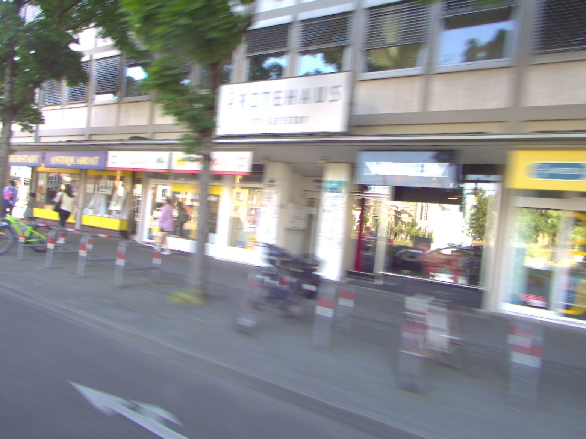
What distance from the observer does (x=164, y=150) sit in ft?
34.5

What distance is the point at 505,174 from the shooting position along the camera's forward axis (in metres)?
8.06

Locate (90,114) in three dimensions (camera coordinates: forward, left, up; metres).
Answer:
(14.34, 8.00, 3.99)

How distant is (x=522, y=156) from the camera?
656 cm

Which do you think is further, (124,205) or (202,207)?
(124,205)

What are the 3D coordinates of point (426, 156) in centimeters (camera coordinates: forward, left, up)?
(724, -252, 115)

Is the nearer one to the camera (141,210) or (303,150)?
(303,150)

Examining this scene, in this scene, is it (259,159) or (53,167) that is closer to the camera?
(259,159)

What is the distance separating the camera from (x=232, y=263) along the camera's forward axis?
1066 cm

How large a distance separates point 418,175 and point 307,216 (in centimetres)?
597

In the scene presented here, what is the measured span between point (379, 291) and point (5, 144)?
10.1 m

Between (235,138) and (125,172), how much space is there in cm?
670

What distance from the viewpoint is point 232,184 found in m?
11.2

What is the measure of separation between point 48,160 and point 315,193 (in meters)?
9.54

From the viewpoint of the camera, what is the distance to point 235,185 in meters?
11.1

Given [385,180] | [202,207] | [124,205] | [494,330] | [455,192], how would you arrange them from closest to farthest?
[202,207], [494,330], [385,180], [455,192], [124,205]

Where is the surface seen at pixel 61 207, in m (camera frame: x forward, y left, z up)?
(10.65, 6.90, 0.36)

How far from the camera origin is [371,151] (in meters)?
7.75

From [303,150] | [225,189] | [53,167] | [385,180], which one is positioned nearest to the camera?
[385,180]

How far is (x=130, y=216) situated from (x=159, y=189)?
1.63 meters

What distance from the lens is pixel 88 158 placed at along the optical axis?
11775mm

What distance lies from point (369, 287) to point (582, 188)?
179 inches

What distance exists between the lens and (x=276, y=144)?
8.44 metres
